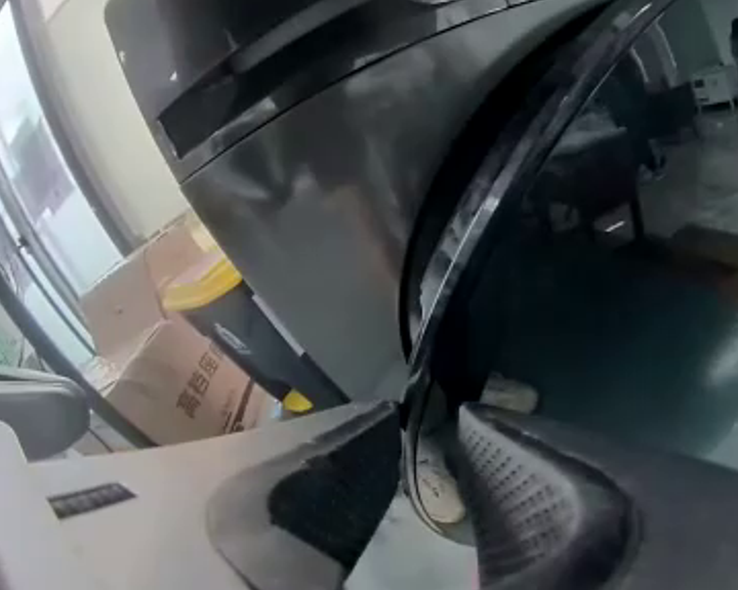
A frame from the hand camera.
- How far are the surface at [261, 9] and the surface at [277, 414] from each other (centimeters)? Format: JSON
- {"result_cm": 124.7}
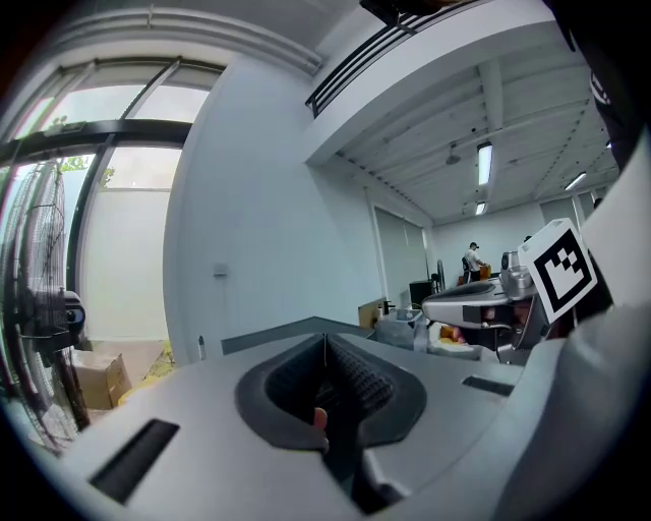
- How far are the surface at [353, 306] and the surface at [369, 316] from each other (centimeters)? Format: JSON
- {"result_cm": 32.1}
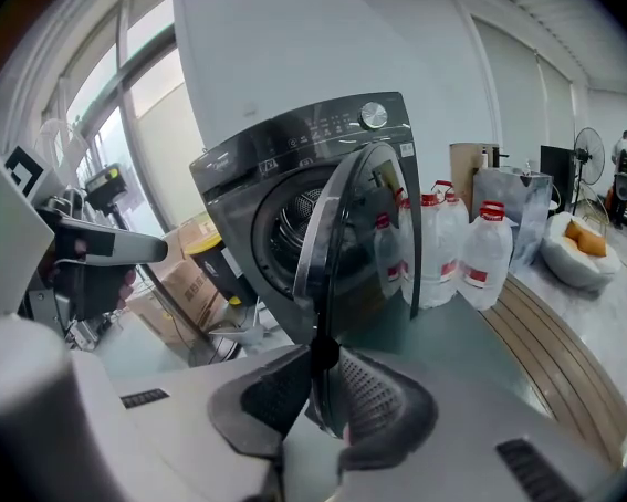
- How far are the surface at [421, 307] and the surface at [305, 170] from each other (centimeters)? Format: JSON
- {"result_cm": 78.9}
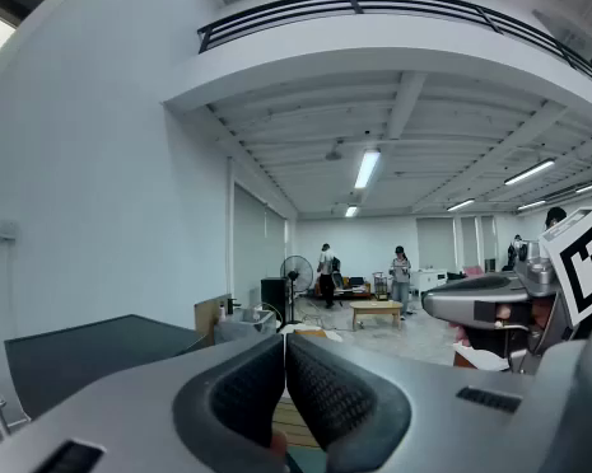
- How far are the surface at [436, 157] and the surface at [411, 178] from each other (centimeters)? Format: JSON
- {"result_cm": 89.5}
